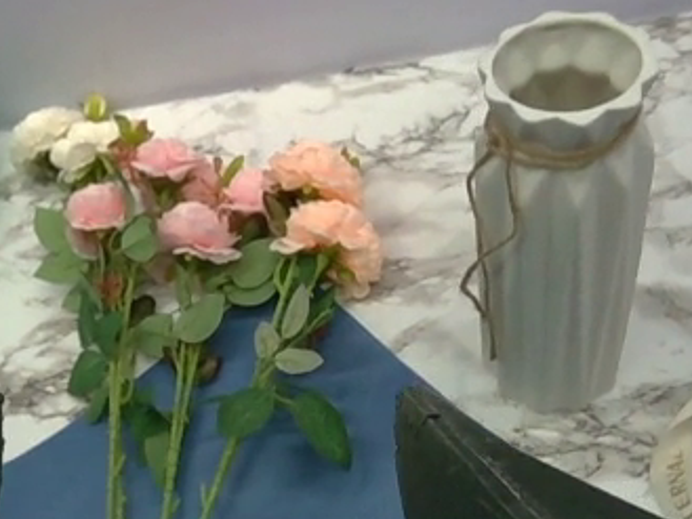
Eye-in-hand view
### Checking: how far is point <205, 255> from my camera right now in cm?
58.3 cm.

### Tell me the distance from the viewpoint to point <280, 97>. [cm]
75.5 cm.

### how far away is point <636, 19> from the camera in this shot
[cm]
73.9 cm.

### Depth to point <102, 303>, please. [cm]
59.0 cm.

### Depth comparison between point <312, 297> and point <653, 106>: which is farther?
Point <653, 106>.

